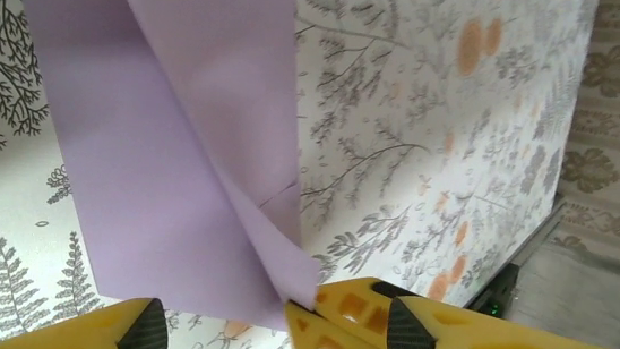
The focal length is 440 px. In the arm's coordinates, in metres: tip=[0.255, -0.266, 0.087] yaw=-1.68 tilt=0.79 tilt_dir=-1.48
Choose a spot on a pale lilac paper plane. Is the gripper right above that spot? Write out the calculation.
Pale lilac paper plane: pixel (182, 178)
Where the gripper would land: (114, 214)
Gap right in the image: about 0.027 m
Gap up in the image: about 0.006 m
Image right, in the arm's axes = (cos(yaw), sin(yaw)) = (cos(-1.68), sin(-1.68)) = (-0.109, -0.994)
Image up, in the arm's axes = (-sin(yaw), cos(yaw)) = (0.994, -0.109)
Move = gap right * image right + gap up * image up = 0.027 * (-0.109, -0.994) + 0.006 * (0.994, -0.109) = (0.003, -0.027) m
Target = tip + move = (0.255, -0.266) + (0.003, -0.027) = (0.258, -0.293) m
Distance to move = sqrt(0.003^2 + (-0.027)^2) = 0.027 m
Lined up (within 0.02 m)? 0.027 >= 0.02, so no
